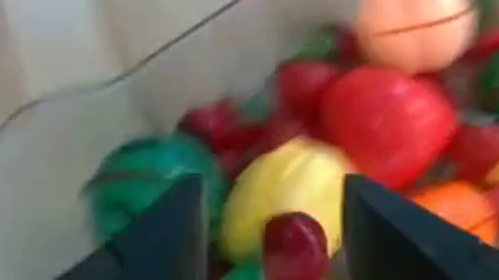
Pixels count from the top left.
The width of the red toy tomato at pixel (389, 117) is 5.3cm.
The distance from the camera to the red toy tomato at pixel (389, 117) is 22.6cm.
